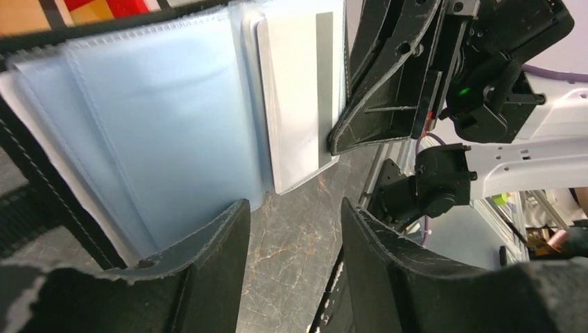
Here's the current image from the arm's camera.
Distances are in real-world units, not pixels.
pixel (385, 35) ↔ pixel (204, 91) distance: 142mm
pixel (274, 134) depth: 145mm
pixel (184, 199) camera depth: 124mm
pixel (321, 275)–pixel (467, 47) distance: 291mm
